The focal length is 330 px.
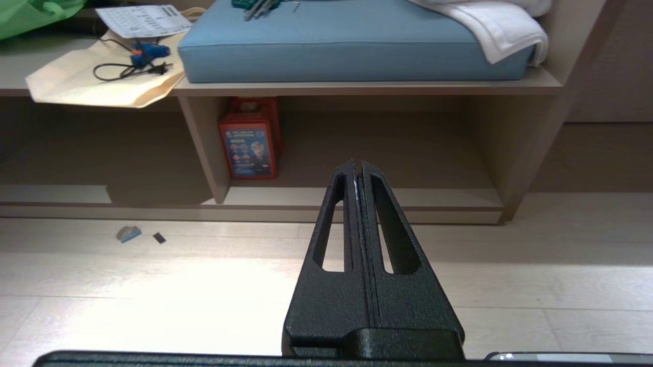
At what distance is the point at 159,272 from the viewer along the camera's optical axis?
86.2 cm

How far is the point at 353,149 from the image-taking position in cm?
109.4

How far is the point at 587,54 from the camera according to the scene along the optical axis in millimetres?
623

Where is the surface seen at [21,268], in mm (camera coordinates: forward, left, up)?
(884, 822, -219)

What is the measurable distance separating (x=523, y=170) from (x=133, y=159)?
1152mm

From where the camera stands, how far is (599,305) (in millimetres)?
767

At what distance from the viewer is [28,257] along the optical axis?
90.8 centimetres

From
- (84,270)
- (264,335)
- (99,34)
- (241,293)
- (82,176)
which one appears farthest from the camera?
(82,176)

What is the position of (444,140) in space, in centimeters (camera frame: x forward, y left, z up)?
(111.0, -38.9, 15.5)

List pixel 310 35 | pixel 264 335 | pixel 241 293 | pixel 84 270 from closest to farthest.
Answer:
1. pixel 310 35
2. pixel 264 335
3. pixel 241 293
4. pixel 84 270

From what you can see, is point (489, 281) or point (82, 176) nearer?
point (489, 281)

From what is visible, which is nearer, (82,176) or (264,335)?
(264,335)

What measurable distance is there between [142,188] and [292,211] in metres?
0.464

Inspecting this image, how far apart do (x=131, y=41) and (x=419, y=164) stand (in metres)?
0.868

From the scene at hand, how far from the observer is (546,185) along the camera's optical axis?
1.043 m

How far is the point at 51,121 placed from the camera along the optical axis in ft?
4.130

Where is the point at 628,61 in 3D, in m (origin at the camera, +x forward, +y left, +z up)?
(1.104, -1.003, 0.418)

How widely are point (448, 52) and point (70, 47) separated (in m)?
0.966

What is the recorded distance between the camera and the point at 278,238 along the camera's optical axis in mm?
935

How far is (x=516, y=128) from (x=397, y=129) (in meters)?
0.405

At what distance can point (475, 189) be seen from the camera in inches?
37.18

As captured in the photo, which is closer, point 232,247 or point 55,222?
point 232,247

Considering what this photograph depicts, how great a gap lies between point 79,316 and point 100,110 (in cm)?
85.8
